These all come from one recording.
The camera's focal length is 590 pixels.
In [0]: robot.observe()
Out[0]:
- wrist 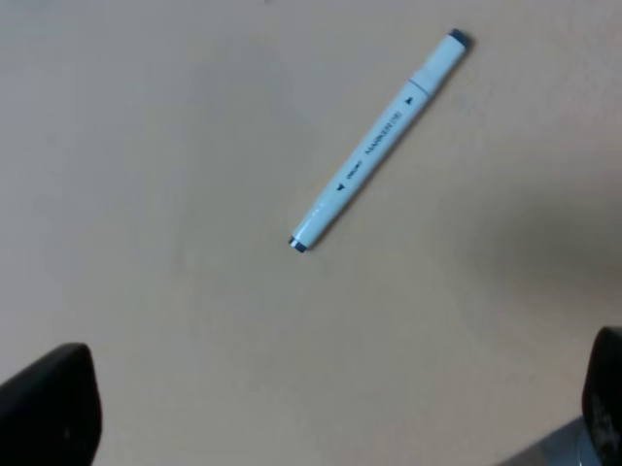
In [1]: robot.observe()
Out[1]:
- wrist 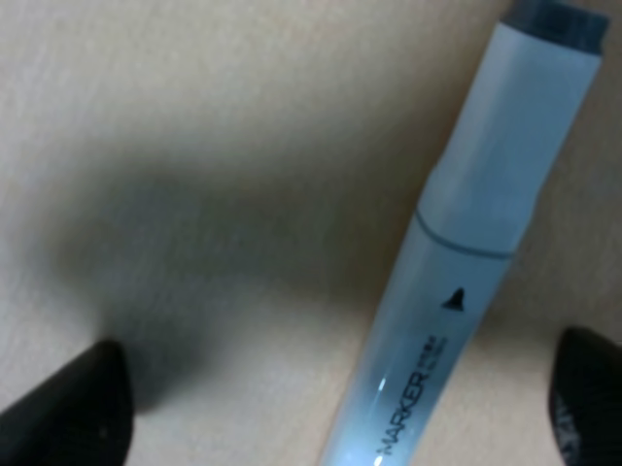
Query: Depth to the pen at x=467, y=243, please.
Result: About 9.4 centimetres
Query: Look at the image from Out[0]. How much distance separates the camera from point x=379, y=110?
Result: About 34.1 centimetres
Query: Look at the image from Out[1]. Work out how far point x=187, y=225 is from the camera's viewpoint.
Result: About 10.4 centimetres
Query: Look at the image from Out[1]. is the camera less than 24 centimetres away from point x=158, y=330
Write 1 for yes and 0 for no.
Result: 1
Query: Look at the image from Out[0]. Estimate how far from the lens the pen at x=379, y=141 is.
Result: About 33.1 centimetres
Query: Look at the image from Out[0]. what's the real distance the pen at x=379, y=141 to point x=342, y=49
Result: About 5.9 centimetres
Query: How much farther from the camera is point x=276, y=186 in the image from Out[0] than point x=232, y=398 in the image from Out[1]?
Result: 22.9 centimetres
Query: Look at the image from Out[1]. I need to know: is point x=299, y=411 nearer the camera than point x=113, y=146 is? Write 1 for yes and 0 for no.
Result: 0
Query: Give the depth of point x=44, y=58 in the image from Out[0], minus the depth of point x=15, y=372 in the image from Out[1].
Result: 24.6 centimetres
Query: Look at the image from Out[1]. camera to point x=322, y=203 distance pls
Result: About 10.3 centimetres
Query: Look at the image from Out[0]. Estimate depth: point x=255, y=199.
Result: About 35.4 centimetres
